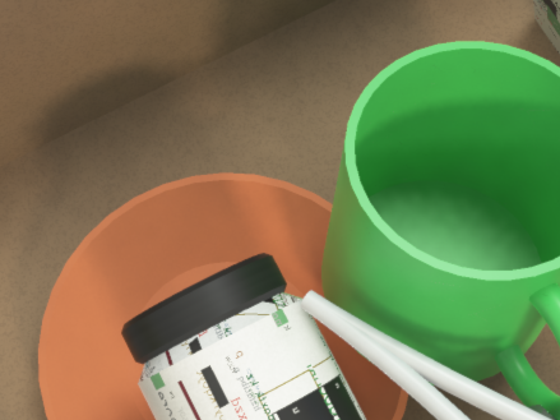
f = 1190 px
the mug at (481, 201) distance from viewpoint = 47.4 centimeters
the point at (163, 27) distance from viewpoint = 47.5 centimeters
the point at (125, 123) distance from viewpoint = 51.3 centimeters
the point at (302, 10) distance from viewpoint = 52.2 centimeters
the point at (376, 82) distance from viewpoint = 39.1 centimeters
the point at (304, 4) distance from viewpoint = 51.7 centimeters
